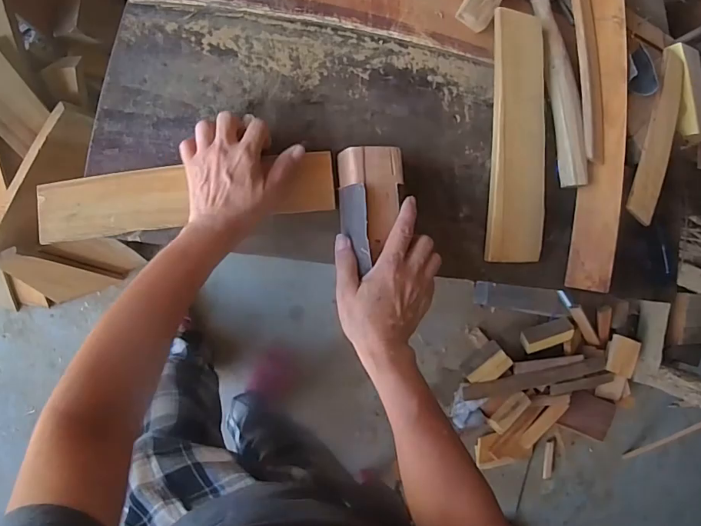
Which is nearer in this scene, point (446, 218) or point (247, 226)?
point (247, 226)

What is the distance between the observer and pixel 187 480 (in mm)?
487

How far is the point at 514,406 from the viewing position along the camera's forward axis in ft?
4.427

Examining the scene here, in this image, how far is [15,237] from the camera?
0.704 metres

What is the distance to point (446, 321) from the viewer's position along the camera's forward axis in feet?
4.519

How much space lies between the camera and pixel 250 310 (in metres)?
1.296

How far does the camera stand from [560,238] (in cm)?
58.2

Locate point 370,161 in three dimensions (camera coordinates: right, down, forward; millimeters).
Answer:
(21, -103, 474)

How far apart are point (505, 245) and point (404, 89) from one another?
0.223 metres

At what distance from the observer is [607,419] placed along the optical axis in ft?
4.895

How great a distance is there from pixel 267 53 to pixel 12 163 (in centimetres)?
54.7

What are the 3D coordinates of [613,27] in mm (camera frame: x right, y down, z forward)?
(385, -342, 550)

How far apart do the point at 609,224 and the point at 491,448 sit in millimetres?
1082

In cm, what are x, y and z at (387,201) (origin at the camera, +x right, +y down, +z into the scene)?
(3.7, -6.2, 47.7)

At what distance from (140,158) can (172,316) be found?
19.7 cm

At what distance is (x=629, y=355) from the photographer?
1421 mm

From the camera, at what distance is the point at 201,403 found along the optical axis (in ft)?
2.254

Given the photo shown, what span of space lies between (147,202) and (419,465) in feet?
1.211

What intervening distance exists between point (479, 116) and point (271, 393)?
2.843 ft
